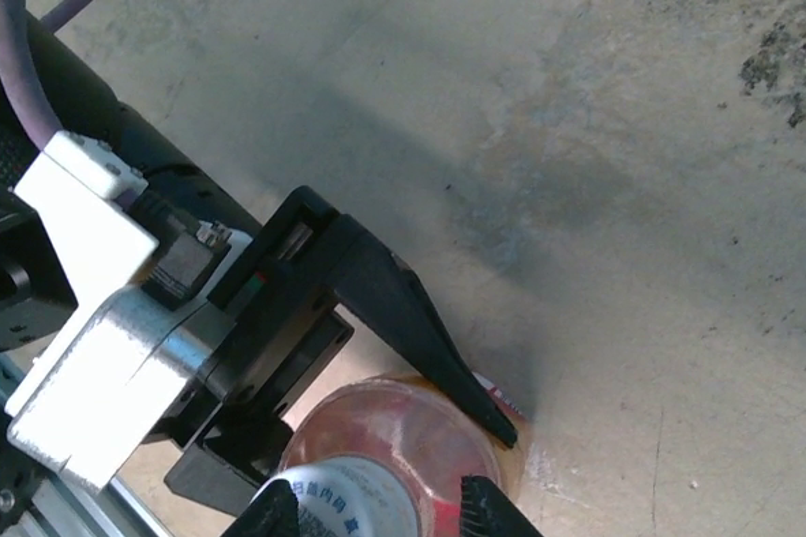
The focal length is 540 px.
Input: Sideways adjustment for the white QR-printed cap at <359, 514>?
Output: Left 4 mm.
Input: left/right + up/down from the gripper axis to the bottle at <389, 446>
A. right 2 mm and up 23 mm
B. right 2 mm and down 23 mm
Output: B
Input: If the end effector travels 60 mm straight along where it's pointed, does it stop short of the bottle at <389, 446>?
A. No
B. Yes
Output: A
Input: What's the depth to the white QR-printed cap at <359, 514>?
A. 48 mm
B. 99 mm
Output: B
